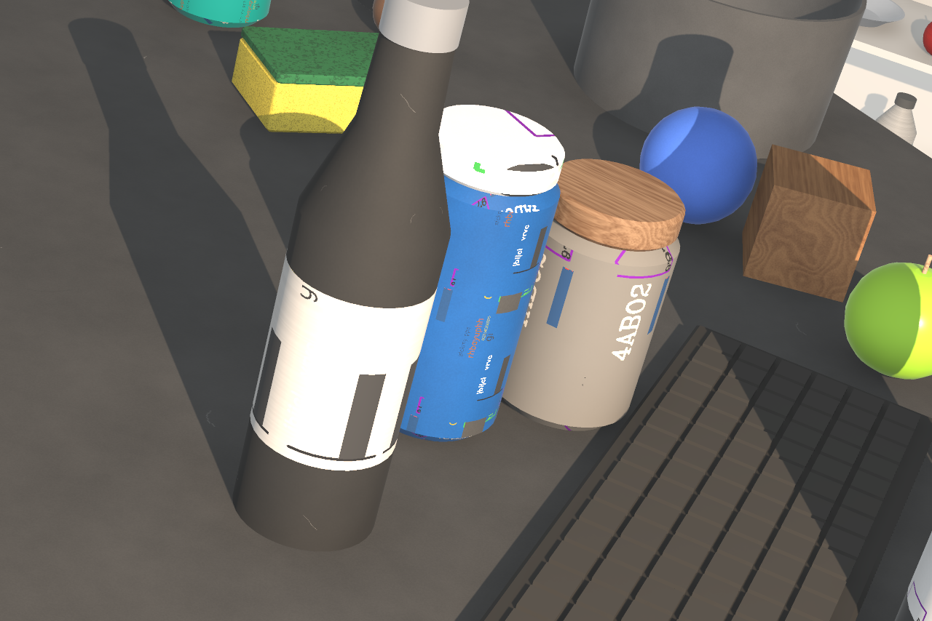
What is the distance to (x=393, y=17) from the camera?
0.756 m

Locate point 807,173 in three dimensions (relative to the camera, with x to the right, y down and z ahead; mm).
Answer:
(188, -76, 1162)

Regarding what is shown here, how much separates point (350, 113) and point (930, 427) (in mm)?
376

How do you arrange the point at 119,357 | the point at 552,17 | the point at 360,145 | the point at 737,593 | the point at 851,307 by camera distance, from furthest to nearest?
the point at 552,17
the point at 851,307
the point at 119,357
the point at 737,593
the point at 360,145

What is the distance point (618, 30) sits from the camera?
1.306 meters

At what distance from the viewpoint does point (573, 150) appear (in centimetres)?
125.9

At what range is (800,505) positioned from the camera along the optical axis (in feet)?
3.060

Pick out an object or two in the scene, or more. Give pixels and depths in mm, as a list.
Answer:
- sponge (303, 76): 1168 mm
- bottle (354, 298): 789 mm

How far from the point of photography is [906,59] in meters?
2.957

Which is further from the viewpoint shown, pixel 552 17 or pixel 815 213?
pixel 552 17

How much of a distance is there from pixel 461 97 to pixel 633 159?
113 mm

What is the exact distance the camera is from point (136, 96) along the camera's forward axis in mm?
1180

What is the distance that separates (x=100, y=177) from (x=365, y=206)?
1.127ft

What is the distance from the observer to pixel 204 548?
83.0 centimetres

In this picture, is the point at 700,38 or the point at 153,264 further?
the point at 700,38

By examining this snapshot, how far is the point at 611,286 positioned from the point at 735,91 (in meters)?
0.389

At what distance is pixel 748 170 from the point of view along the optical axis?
1176 millimetres

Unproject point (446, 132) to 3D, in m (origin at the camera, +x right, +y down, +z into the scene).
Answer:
(-0.008, -0.075, 0.884)
